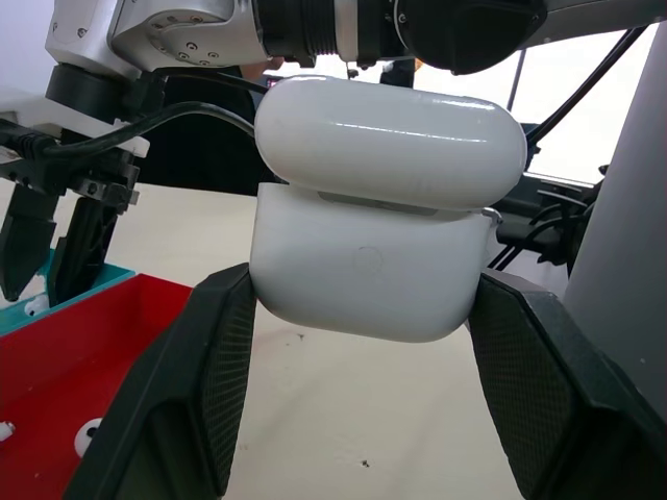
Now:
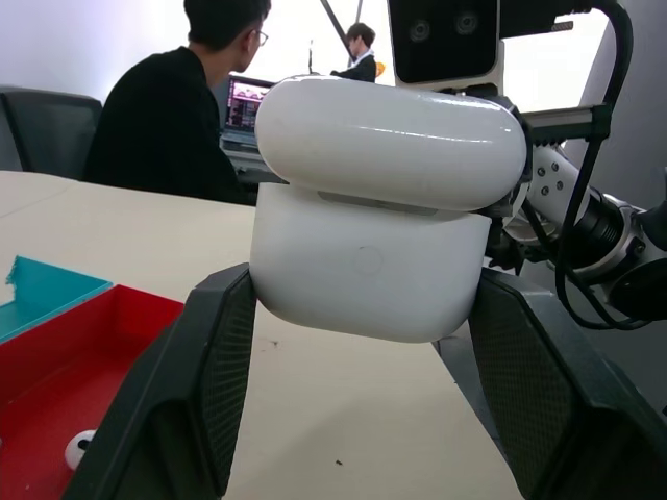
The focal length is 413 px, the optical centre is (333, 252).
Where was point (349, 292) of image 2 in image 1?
moved
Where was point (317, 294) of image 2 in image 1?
moved
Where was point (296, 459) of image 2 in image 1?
[319, 458]
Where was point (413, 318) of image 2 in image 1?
moved
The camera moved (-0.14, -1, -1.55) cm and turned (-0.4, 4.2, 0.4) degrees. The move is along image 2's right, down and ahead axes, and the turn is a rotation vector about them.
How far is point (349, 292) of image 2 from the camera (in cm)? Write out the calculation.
Match in image 1: it moved, so can't triangulate
Depth by eye ≈ 8.7 cm
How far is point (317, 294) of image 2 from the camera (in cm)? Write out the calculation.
Match in image 1: it moved, so can't triangulate
Depth by eye ≈ 8.8 cm
